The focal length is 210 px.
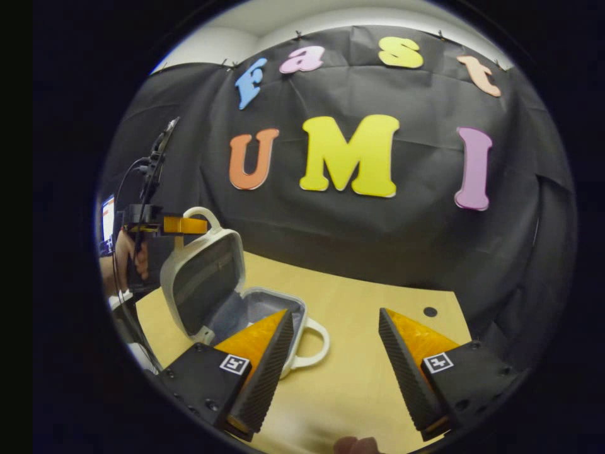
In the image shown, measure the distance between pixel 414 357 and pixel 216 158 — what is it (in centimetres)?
124.2

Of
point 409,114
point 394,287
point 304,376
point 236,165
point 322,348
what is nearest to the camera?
point 304,376

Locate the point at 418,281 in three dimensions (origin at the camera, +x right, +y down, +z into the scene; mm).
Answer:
(409, 225, 605)

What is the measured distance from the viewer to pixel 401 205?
1.873ft

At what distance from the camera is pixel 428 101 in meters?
0.459

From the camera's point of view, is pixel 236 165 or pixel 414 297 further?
pixel 236 165

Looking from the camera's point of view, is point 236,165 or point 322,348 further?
point 236,165

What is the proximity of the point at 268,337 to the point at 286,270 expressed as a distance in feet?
2.366

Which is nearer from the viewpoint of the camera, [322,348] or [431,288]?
[322,348]

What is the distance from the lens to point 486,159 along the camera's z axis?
40.1cm

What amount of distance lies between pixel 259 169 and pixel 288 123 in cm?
26.9

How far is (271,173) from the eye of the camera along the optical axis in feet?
2.761

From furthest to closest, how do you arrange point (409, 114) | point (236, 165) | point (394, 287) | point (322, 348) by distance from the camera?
1. point (236, 165)
2. point (394, 287)
3. point (409, 114)
4. point (322, 348)

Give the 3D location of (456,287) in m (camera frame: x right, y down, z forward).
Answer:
(0.557, 0.255, 0.541)

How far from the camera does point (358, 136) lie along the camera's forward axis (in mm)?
601

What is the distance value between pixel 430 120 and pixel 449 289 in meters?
0.696

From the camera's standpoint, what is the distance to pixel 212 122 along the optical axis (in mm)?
1042

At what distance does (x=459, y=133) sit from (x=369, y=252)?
1.897 feet

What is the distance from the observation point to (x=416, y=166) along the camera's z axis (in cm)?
52.4

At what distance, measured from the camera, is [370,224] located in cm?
63.5

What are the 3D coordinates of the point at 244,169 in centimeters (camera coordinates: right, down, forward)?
(-29.6, -31.9, 93.6)

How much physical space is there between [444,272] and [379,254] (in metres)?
0.258

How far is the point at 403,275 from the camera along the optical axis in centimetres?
62.7
